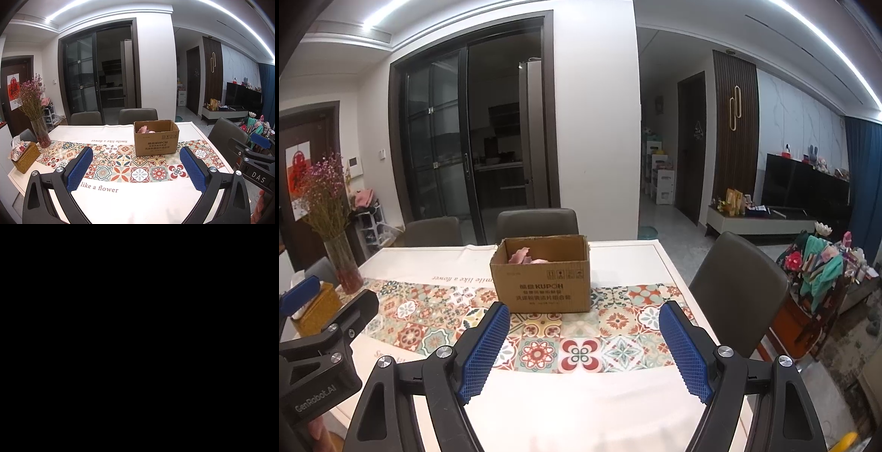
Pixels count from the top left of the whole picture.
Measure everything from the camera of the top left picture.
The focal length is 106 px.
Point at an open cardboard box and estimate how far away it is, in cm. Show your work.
Location: (156, 143)
Opposite edges: (133, 137), (178, 136)
Apparent span = sqrt((178 - 133)^2 + (137 - 136)^2) = 45 px
Actual span: about 23.2 cm
Depth = focal length * actual span / apparent span = 106 * 23.2 / 45 = 54.6 cm
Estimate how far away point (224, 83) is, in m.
2.143
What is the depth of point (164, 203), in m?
0.294
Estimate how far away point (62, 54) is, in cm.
145.1
